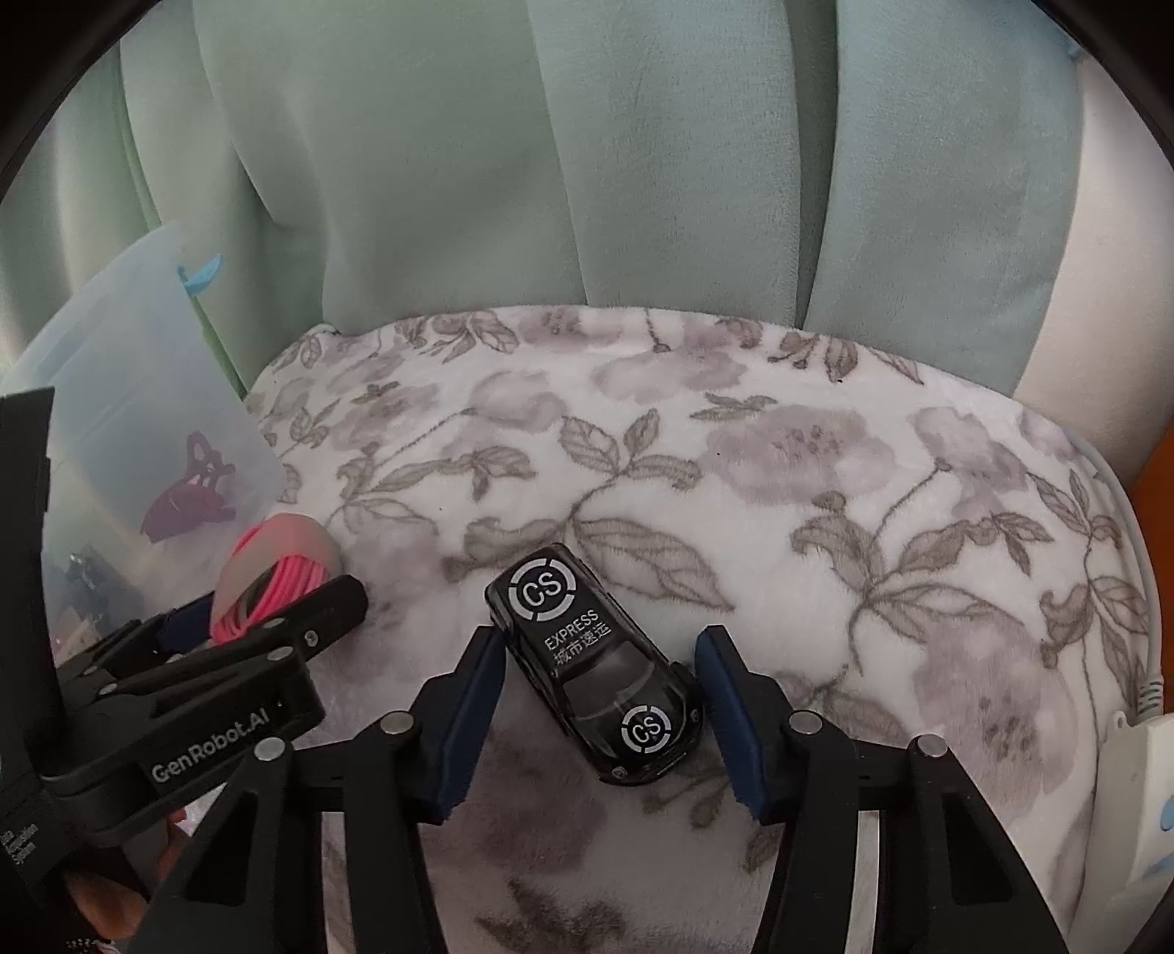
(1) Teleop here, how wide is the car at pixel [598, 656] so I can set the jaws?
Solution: 2.9 cm
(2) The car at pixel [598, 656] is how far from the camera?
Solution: 10.0 cm
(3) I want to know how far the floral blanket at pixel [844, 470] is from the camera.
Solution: 14.5 cm
